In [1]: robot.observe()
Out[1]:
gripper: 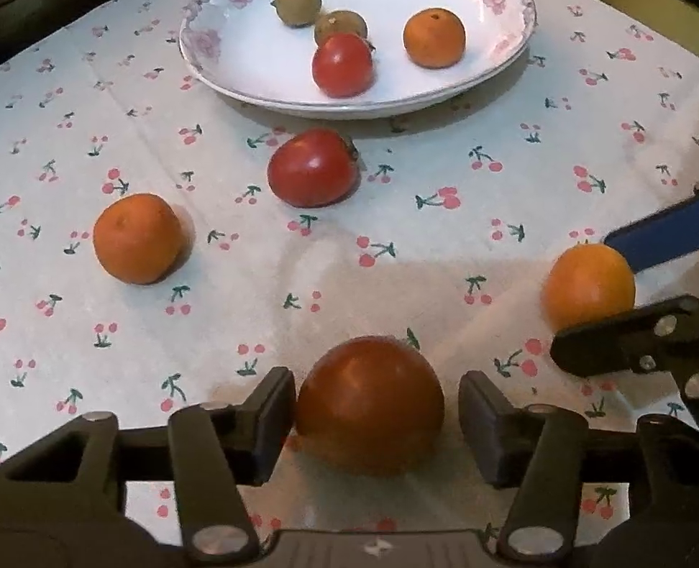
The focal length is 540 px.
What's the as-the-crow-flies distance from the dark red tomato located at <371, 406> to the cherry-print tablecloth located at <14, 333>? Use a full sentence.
The cherry-print tablecloth located at <14, 333> lies at a distance from the dark red tomato located at <371, 406> of about 16.1 centimeters.

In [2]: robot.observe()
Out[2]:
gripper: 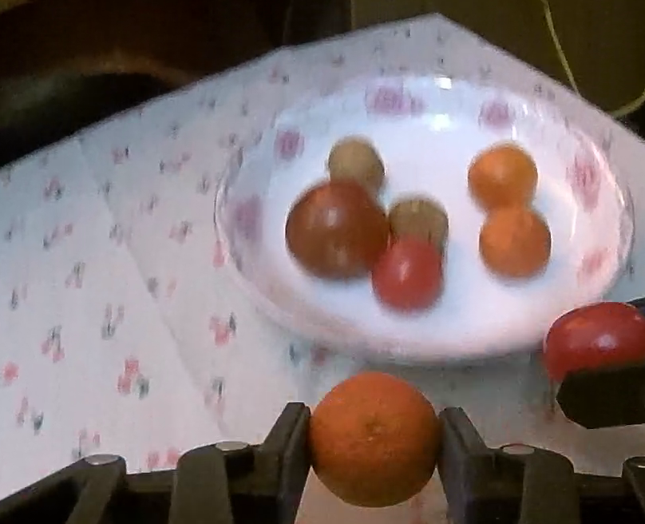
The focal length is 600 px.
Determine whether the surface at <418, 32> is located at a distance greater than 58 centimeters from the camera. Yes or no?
No.

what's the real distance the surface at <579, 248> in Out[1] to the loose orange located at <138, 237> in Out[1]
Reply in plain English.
Straight-line distance, the surface at <579, 248> in Out[1] to the loose orange located at <138, 237> in Out[1]: 15.8 centimeters.

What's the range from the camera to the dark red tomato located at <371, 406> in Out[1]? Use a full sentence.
The picture puts the dark red tomato located at <371, 406> in Out[1] at a depth of 13.2 centimeters.

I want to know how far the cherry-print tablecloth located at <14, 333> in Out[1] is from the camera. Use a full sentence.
The cherry-print tablecloth located at <14, 333> in Out[1] is at a depth of 19.4 centimeters.

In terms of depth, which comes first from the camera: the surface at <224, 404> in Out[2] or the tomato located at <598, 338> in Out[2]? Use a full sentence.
Of the surface at <224, 404> in Out[2] and the tomato located at <598, 338> in Out[2], the one in front from the camera's view is the tomato located at <598, 338> in Out[2].

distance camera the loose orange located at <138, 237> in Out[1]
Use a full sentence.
The camera sees the loose orange located at <138, 237> in Out[1] at a depth of 18.8 centimeters.

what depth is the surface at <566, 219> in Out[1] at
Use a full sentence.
The surface at <566, 219> in Out[1] sits 20.4 centimeters from the camera.

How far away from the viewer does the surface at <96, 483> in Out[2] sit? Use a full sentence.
The surface at <96, 483> in Out[2] sits 8.4 centimeters from the camera.

